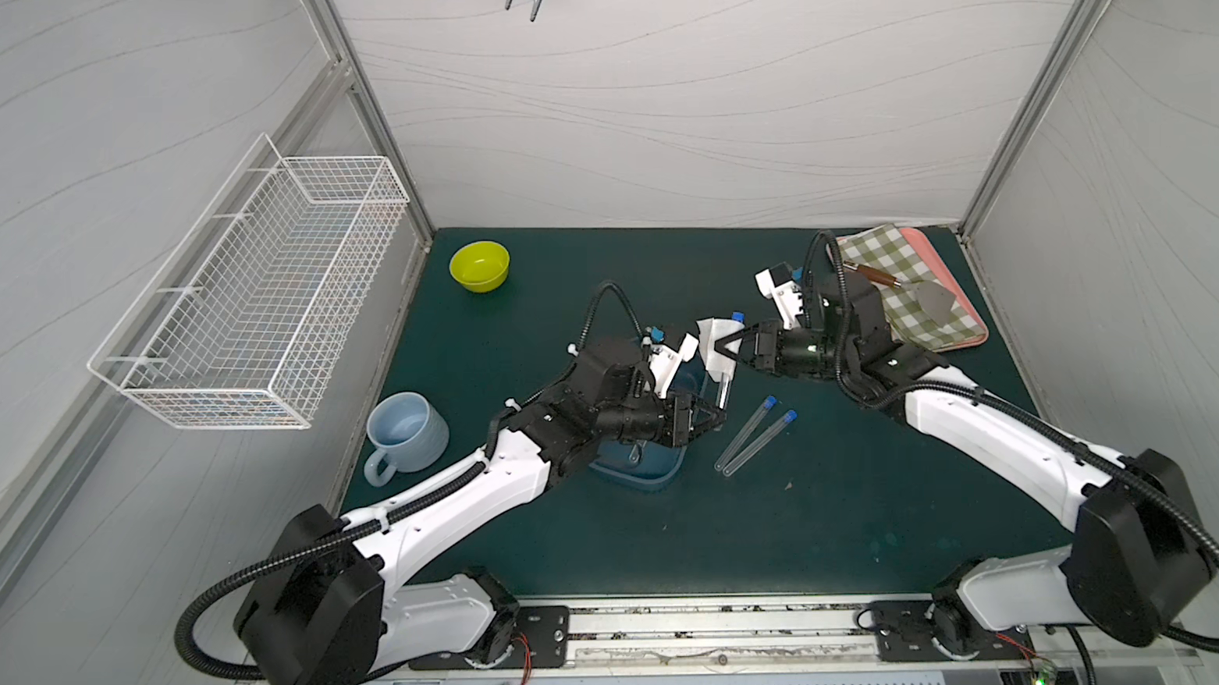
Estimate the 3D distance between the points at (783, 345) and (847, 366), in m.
0.091
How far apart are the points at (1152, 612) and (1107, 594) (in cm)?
2.7
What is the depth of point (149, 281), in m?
0.573
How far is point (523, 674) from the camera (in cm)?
72.0
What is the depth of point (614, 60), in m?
0.960
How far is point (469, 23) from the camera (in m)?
0.915
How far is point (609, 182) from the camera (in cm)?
118.0
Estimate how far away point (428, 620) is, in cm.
53.9
